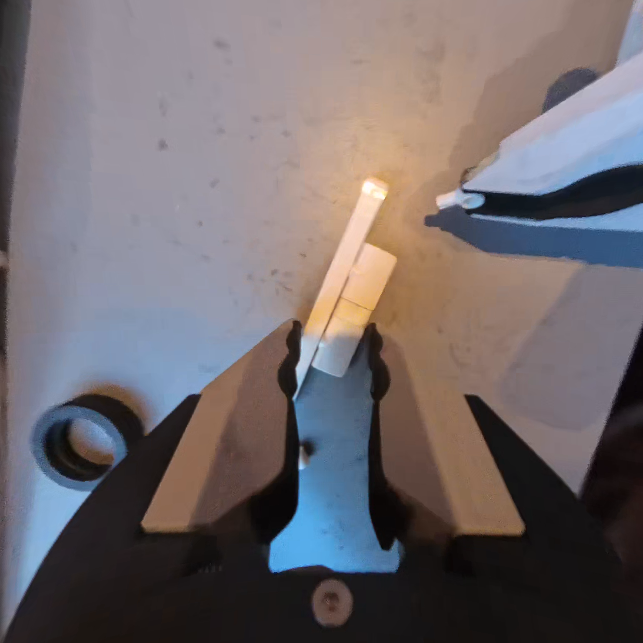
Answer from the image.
Operator: what is distance of the spot at pixel (463,360) to the camera
Robot: Around 154mm
Operator: Distance between the spot at pixel (291,130) and the spot at pixel (391,137) please
Robot: Around 40mm
Operator: distance from the spot at pixel (602,402) to the spot at pixel (580,243)?
Robot: Around 73mm
Operator: Quick sanity check: the spot at pixel (580,243) more than 300mm out from the camera?
Robot: No
Operator: From where this photo was taken, how far away is the spot at pixel (391,137)?
Robot: Around 146mm
Operator: Find the distance between the spot at pixel (159,205) and the camera.
Robot: Around 155mm
Operator: I'd like the distance from the camera to the spot at pixel (291,130).
Robot: Around 148mm
Operator: Give the depth of the spot at pixel (602,402) relative to the camera.
Robot: Around 152mm
